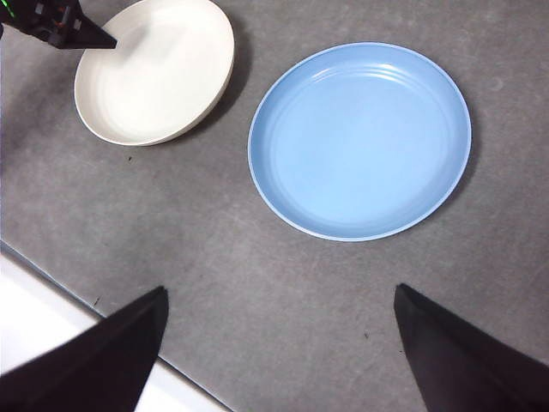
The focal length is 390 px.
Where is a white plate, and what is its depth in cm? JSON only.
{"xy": [141, 92], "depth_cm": 46.1}
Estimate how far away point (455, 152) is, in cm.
33.4
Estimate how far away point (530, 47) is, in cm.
36.5
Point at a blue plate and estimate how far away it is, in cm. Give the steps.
Location: (358, 143)
Opposite edges: (249, 142), (470, 142)
Apparent size = 470 − 249 = 221 px
True size ≈ 19.8 cm
Depth = focal length × true size / apparent size = 390 × 19.8 / 221 = 34.9 cm
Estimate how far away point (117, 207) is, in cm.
42.2
